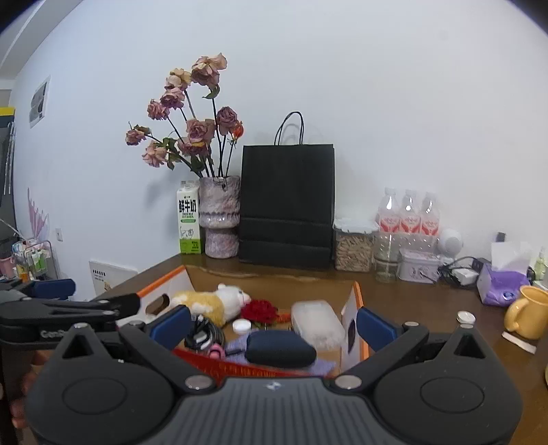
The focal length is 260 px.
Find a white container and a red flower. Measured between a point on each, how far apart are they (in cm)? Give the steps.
White container: at (314, 320), depth ≈ 36.5 cm
Red flower: at (259, 311), depth ≈ 40.8 cm
Offset across the image ≈ 8.4 cm
Depth offset = 40.8 - 36.5 = 4.3 cm
Distance = sqrt(offset across the image^2 + depth offset^2) = sqrt(8.4^2 + 4.3^2) = 9.4 cm
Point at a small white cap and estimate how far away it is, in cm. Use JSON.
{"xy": [465, 317], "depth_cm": 38.3}
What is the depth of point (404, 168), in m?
0.640
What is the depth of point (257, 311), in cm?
40.9
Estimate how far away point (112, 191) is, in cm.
97.5
